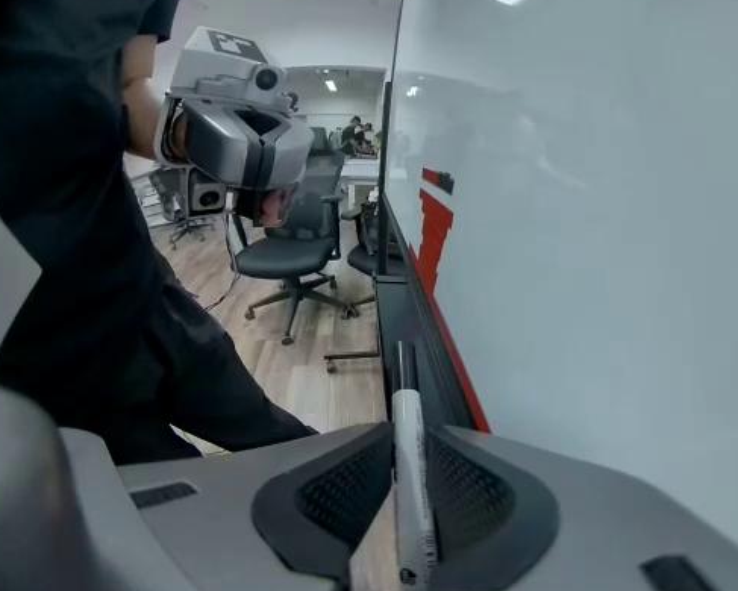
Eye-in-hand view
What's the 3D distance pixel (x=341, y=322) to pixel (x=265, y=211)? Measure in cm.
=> Somewhere around 195 cm.
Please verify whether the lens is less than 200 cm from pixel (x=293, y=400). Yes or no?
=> Yes.
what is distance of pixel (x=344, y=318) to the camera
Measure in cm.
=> Pixel (x=344, y=318) sits about 211 cm away.
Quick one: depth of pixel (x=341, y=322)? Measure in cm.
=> Close to 208 cm.
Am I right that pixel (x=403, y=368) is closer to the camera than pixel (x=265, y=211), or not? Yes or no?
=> Yes.
